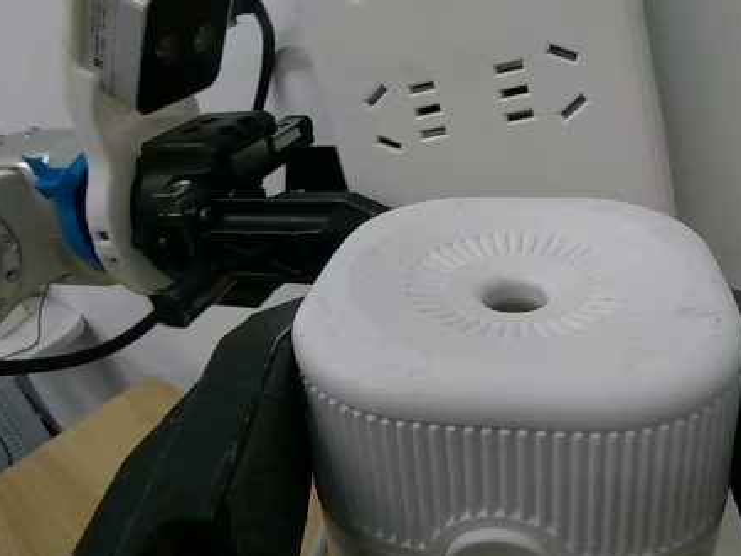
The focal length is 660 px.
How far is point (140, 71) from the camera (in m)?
0.180
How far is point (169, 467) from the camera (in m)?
0.063
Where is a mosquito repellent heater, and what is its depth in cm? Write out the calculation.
Position in the image: (522, 364)
Opposite edges: (312, 422), (735, 422)
Size in pixels = 735 − 312 = 423 px
Physical size ≈ 4.9 cm
Distance = focal length × physical size / size in pixels = 660 × 4.9 / 423 = 7.6 cm
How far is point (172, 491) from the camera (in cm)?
6.0
